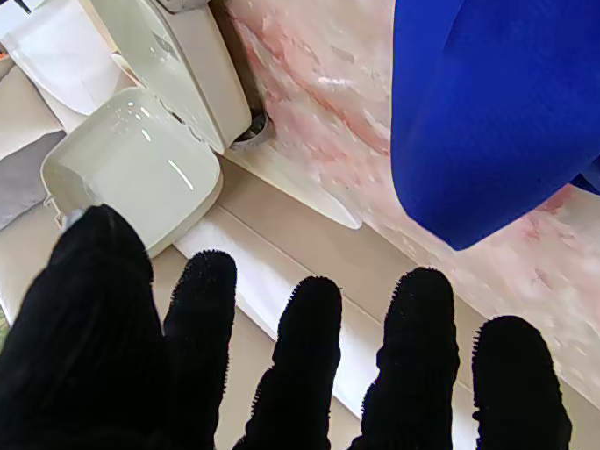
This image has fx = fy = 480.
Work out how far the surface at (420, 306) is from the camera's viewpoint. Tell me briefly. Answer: Depth: 13.3cm.
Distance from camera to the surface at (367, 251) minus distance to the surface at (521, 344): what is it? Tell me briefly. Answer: The gap is 38.4cm.
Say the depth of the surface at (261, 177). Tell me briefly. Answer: Estimated at 58.5cm.
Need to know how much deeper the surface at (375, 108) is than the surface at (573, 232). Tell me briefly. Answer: Estimated 7.0cm.
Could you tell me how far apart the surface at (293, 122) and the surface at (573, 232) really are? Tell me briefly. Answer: Best guess: 27.4cm.
